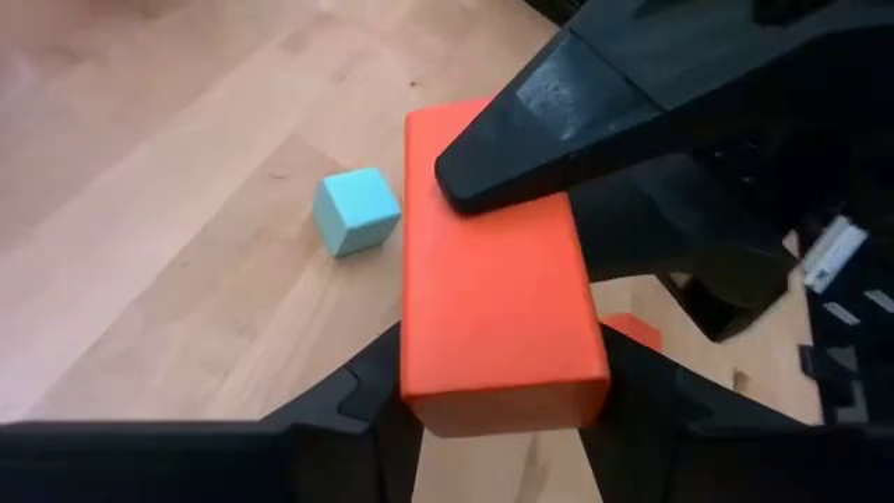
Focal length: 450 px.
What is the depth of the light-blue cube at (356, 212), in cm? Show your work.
Actual span ~ 3.9 cm
Endpoints: (343, 172), (368, 247)
Apparent span = sqrt((368 - 343)**2 + (247 - 172)**2) = 79 px
Distance from the camera = focal length * actual span / apparent span = 450 * 3.9 / 79 = 22.2 cm
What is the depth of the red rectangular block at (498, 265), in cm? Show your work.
Actual span ~ 3.0 cm
Endpoints: (404, 274), (581, 258)
Apparent span = sqrt((581 - 404)**2 + (274 - 258)**2) = 178 px
Distance from the camera = focal length * actual span / apparent span = 450 * 3.0 / 178 = 7.6 cm
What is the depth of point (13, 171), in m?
0.181
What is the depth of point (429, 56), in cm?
32.6
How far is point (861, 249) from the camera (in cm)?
50.6
